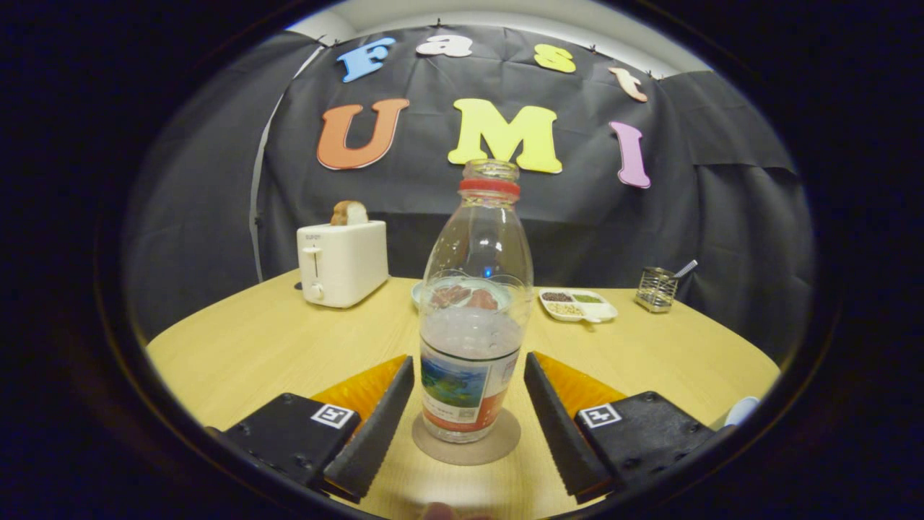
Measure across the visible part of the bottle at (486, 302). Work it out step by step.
Actual span ≈ 5.7 cm
Edges: (422, 291), (530, 311)
Apparent span = sqrt((530 - 422)^2 + (311 - 291)^2) = 110 px
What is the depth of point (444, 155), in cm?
61.4
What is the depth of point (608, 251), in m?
0.700
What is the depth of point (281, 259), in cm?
64.7
